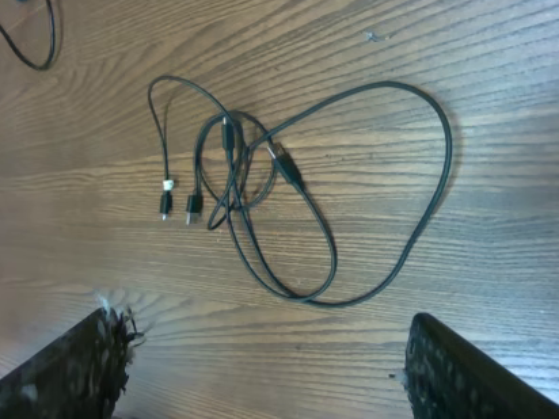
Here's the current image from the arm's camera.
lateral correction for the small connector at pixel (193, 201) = left
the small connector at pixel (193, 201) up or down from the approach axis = down
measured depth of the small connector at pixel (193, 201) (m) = 0.458
